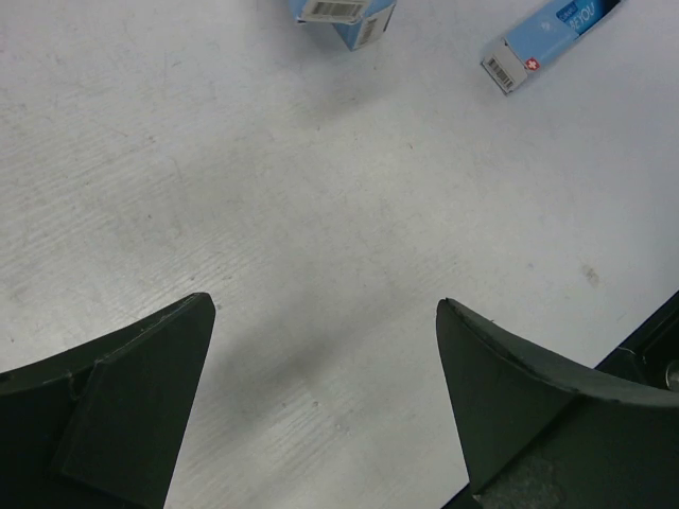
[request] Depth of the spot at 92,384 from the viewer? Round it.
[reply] 8 cm
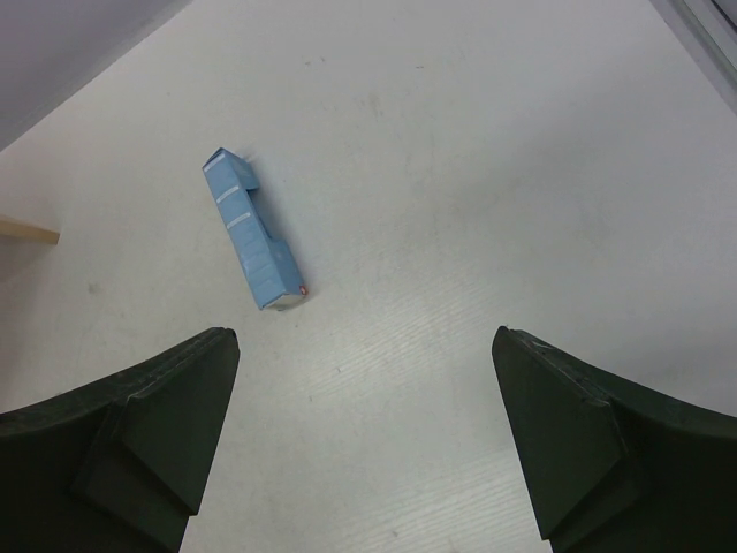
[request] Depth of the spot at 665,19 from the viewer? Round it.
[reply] 36 cm
